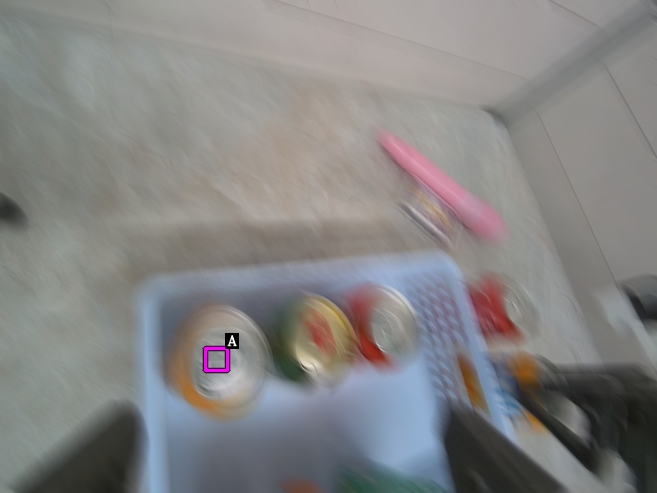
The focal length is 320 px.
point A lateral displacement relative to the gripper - left: 1.9 in
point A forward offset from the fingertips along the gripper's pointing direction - 3.4 in
